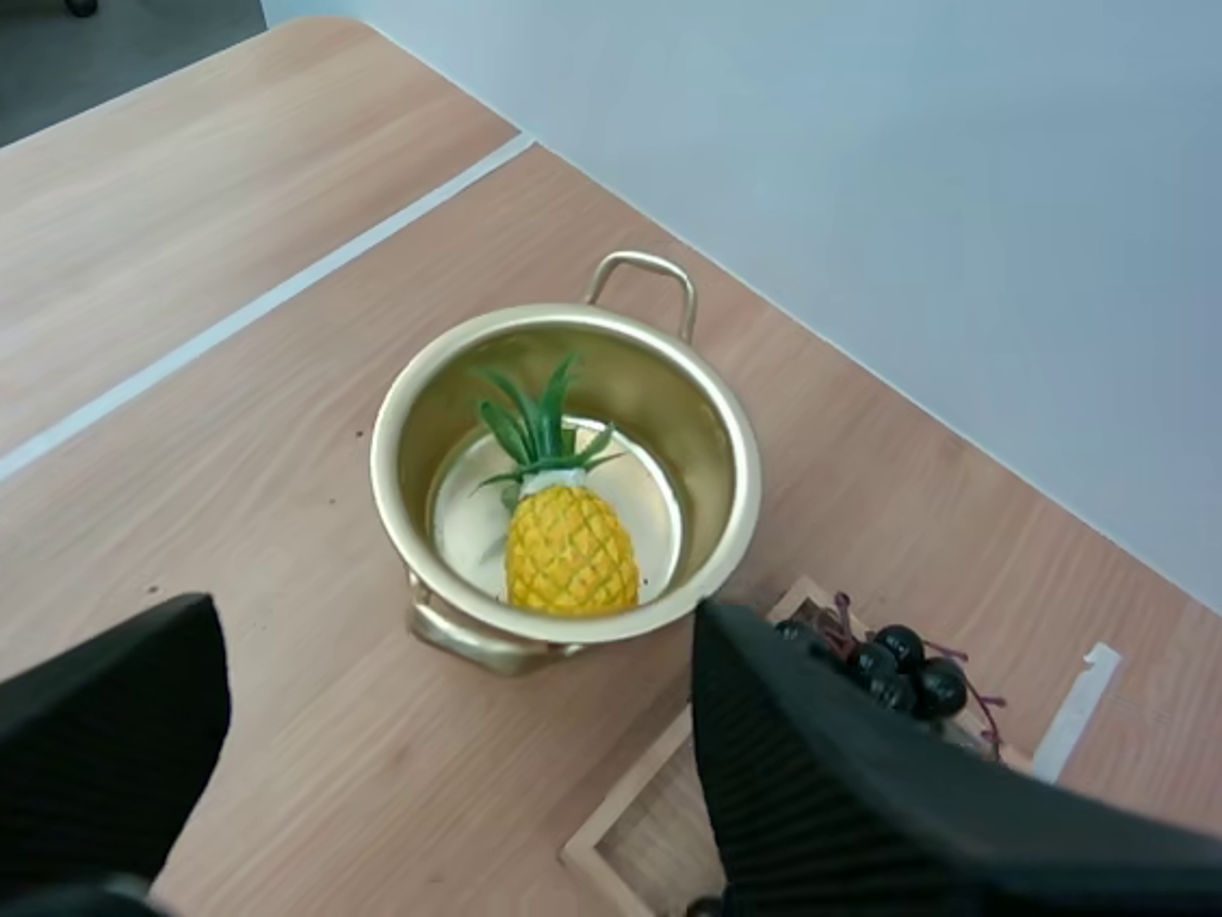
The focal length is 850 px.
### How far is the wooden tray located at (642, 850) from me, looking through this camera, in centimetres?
It's about 33.2 cm away.

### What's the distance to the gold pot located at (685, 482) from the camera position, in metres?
I'd say 0.414 m.

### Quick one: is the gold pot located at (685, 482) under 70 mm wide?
No.

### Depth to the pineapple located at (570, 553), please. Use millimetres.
Roughly 346 mm.

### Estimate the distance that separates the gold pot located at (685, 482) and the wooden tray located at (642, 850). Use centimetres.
16.4 cm

